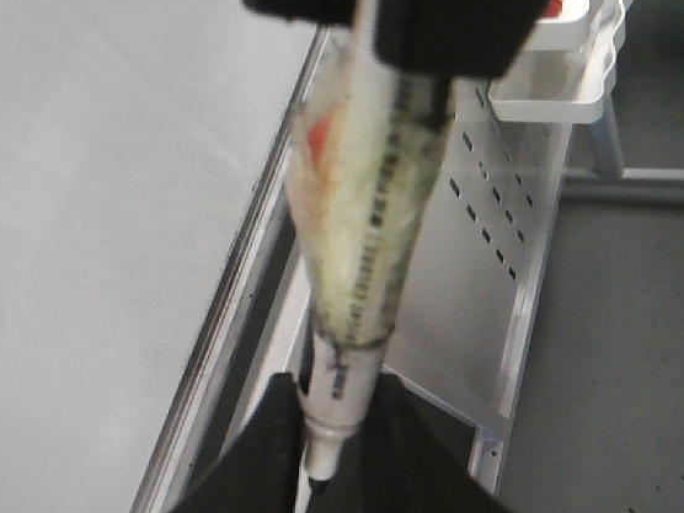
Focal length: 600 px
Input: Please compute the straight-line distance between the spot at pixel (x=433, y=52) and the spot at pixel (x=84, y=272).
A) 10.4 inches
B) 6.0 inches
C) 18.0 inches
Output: B) 6.0 inches
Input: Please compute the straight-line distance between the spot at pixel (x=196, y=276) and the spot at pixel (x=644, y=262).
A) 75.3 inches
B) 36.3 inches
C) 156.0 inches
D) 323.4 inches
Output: B) 36.3 inches
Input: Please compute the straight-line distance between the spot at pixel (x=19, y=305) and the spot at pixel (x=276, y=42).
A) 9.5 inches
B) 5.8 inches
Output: B) 5.8 inches
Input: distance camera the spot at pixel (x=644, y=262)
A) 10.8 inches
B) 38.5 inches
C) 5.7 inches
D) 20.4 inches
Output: B) 38.5 inches
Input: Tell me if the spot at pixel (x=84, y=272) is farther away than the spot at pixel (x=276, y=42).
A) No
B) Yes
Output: A) No
